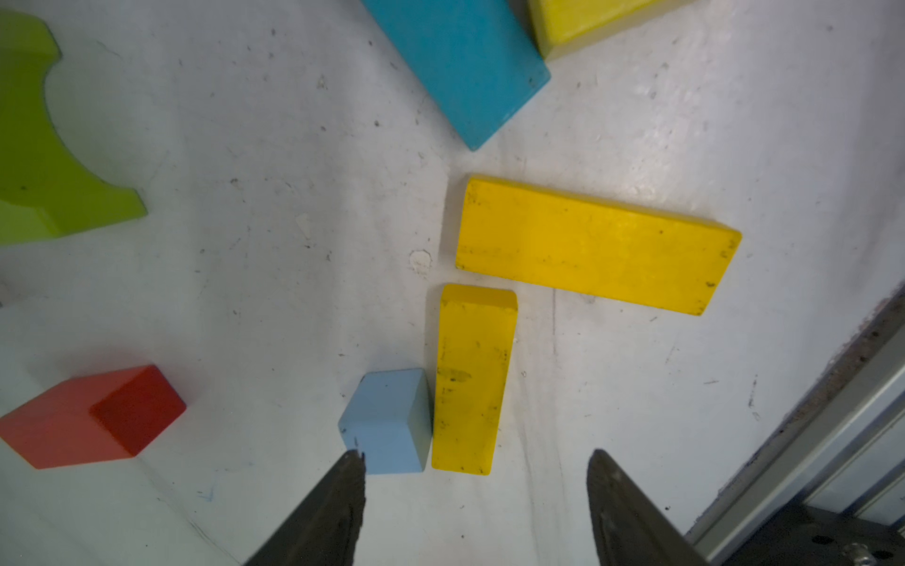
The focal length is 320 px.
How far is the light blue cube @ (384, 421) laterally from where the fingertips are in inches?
1.3 inches left

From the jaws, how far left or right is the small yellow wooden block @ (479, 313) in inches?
0.2 inches right

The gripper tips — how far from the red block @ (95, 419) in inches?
6.4 inches

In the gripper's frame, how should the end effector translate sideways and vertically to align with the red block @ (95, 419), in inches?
6.2 inches left and 0.8 inches down

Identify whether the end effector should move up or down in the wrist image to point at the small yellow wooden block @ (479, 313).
up

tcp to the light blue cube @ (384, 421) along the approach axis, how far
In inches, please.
1.0 inches

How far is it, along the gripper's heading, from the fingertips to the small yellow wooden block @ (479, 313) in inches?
1.5 inches

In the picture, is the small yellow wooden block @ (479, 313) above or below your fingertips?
above

